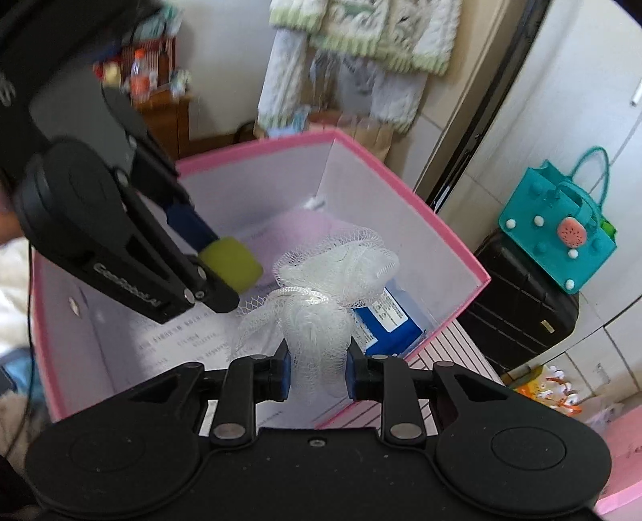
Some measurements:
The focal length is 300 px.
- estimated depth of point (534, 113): 562 millimetres.
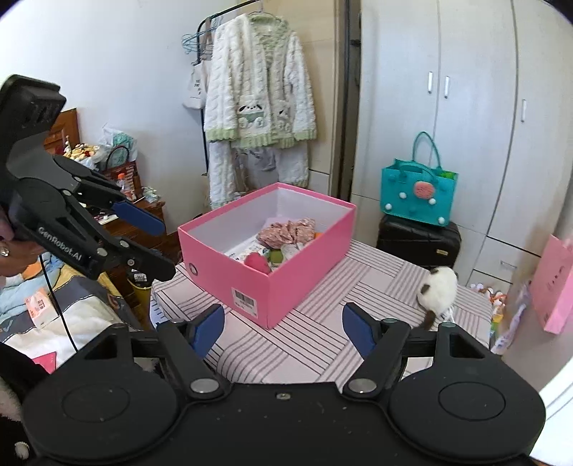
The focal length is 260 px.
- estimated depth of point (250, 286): 361 millimetres.
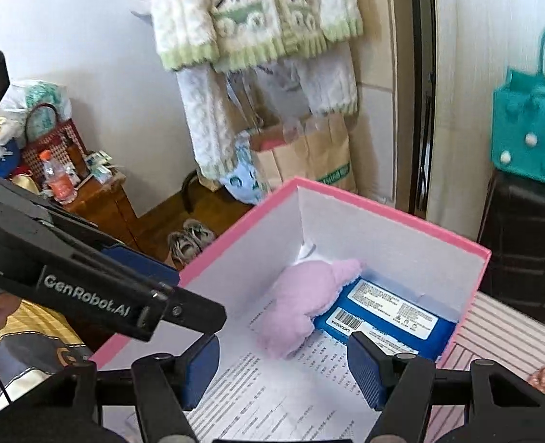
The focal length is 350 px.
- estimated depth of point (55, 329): 820 millimetres.
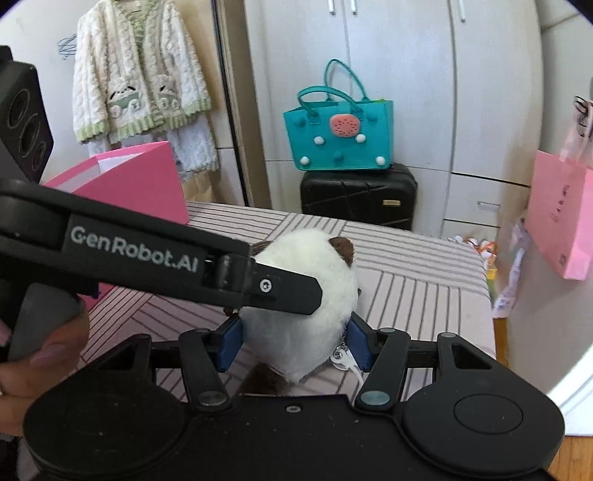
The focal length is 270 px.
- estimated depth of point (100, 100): 651 millimetres.
